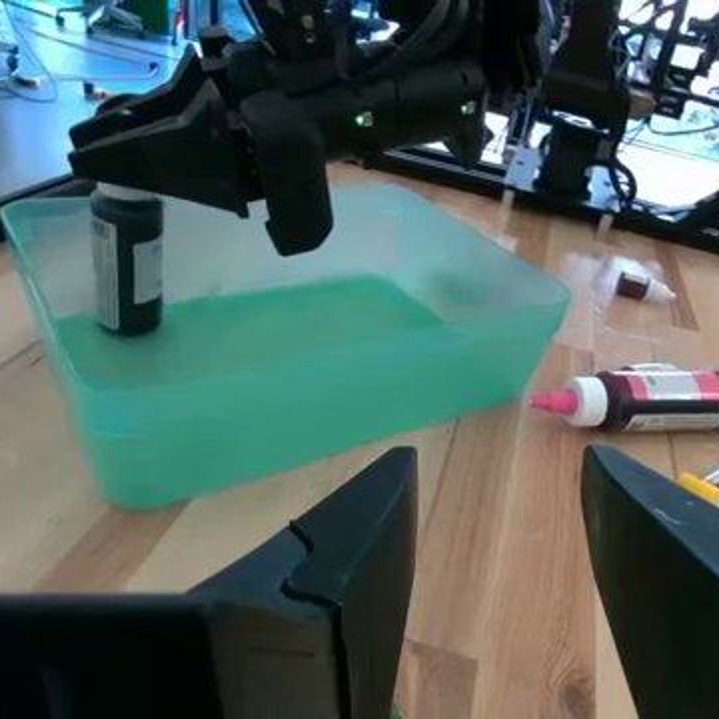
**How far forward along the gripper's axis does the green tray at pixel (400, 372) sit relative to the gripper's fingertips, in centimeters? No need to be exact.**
20 centimeters from the fingertips.

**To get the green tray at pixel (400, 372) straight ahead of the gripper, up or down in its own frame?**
The gripper should go down.

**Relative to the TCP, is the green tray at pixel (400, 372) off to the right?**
no

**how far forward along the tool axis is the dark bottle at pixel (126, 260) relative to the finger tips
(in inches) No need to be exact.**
10 inches along the approach axis.

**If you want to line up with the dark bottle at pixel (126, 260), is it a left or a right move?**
It's left for the dark bottle at pixel (126, 260).

